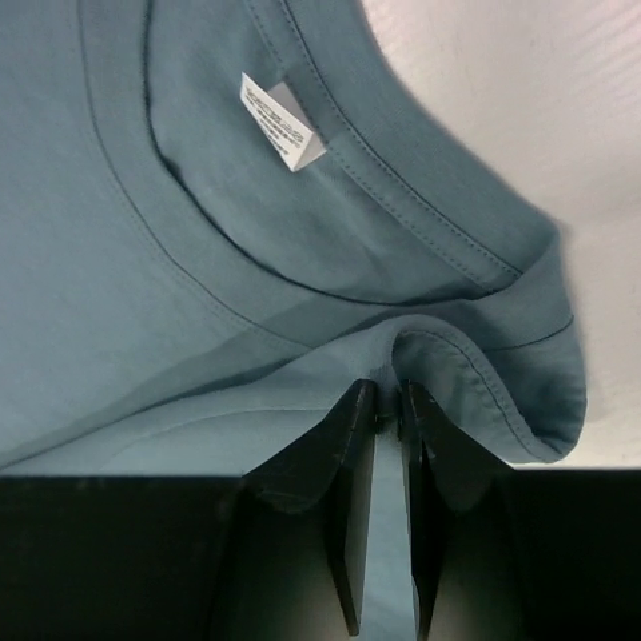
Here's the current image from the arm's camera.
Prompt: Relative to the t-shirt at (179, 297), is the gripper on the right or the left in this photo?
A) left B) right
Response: B

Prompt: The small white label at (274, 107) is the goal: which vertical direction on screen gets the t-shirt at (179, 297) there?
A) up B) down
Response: A

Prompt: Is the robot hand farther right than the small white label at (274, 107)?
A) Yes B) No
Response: A

